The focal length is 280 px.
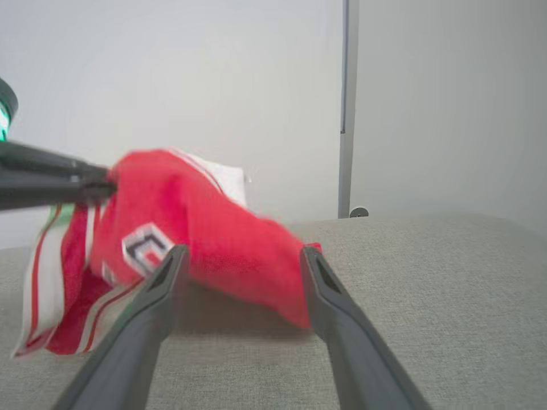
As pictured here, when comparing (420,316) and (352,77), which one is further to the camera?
(352,77)

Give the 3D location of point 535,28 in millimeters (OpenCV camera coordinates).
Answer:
(478, -323, 538)

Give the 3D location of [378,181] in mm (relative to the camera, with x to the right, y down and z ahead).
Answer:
(230, -52, 655)

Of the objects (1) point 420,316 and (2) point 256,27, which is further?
(2) point 256,27

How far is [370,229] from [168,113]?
1.412 feet

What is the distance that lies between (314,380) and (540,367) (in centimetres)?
16.1

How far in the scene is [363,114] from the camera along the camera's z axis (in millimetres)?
583

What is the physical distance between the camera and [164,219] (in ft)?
0.482

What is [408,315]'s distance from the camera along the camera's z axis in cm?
25.7

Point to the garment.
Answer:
[196, 228]

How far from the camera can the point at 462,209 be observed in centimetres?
68.5

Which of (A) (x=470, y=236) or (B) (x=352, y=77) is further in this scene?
(B) (x=352, y=77)

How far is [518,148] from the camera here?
0.640 metres

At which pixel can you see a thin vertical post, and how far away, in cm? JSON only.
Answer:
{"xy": [346, 107], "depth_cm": 57.1}

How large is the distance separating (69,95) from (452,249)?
690 millimetres

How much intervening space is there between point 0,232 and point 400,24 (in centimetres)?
101.2

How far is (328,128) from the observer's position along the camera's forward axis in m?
0.583

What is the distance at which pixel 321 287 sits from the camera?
8.7 cm

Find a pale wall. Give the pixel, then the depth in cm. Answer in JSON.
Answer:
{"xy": [162, 69], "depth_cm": 51.4}

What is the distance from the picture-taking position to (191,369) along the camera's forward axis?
0.701 ft
